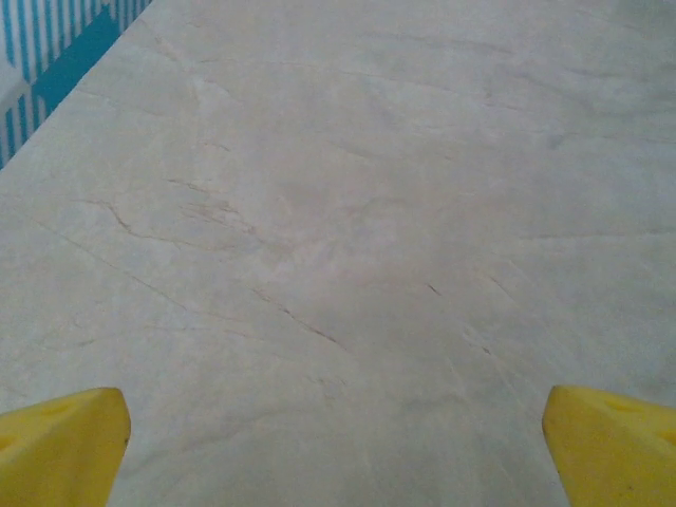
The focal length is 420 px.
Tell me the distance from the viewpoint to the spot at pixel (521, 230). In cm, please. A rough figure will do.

About 16 cm

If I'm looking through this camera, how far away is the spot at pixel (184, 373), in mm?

About 146 mm

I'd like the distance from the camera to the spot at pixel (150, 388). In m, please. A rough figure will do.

About 0.14 m

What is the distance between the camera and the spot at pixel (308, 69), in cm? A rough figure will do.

About 22 cm

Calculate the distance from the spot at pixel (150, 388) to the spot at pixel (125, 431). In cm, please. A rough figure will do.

About 5 cm

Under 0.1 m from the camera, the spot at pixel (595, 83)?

No

